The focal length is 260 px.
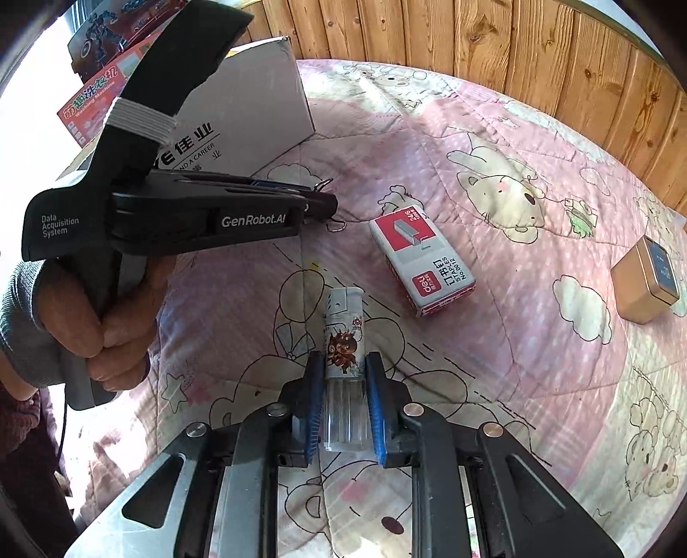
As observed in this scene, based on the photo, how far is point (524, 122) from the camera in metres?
0.23

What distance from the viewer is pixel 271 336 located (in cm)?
15.4

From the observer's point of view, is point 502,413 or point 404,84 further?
point 404,84

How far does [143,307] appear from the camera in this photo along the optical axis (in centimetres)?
10.0

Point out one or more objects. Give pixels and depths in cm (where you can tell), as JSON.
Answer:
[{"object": "small gold tin", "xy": [644, 286]}, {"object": "large grey cardboard box", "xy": [253, 112], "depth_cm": 18.4}, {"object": "small clear bottle", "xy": [345, 344]}, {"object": "colourful toy carton", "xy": [103, 82]}]

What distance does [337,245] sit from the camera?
17.7 centimetres

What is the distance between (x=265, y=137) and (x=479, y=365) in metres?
0.25

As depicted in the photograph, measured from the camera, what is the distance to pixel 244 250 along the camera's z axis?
0.19 meters

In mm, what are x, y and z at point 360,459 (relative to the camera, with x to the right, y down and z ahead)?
(9, 86, 115)

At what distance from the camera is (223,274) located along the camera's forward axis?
18.1 cm

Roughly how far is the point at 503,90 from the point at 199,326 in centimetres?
50.2

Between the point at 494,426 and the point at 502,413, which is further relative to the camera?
the point at 502,413

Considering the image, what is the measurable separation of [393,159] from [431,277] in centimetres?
13.1

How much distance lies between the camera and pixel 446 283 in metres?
0.13

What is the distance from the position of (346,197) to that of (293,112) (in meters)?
0.12

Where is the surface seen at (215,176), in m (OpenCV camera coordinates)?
(-0.080, -0.072, 0.141)

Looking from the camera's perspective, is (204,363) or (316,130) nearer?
(204,363)

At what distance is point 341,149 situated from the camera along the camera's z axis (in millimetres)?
229
